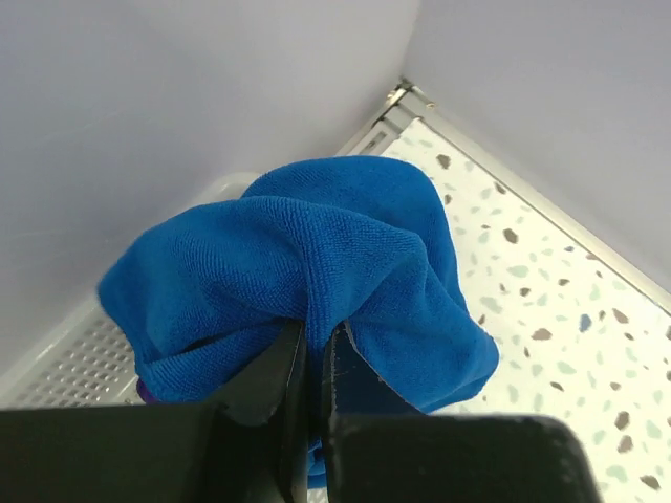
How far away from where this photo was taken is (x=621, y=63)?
33.3cm

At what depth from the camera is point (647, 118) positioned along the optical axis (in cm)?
35.1

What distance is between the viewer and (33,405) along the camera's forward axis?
0.313 m

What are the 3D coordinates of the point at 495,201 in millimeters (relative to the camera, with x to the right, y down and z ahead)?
(179, -62, 477)

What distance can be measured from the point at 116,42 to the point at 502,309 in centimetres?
40.9

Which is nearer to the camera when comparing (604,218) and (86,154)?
(86,154)

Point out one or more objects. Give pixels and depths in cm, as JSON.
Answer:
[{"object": "crumpled blue microfibre towel", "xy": [315, 241], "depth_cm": 11.9}]

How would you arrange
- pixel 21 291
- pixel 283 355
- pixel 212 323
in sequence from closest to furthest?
pixel 283 355 → pixel 212 323 → pixel 21 291

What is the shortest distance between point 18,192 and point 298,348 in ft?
0.610

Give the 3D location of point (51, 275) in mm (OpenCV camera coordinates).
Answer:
(-189, 13, 262)

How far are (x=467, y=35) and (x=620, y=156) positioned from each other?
0.193 meters

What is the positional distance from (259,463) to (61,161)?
8.68 inches

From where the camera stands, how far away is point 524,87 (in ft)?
1.349

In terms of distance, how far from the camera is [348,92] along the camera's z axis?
0.440 meters

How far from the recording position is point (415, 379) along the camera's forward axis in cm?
15.3

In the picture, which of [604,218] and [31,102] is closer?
[31,102]

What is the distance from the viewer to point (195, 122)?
0.272 meters

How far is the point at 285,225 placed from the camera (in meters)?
0.121
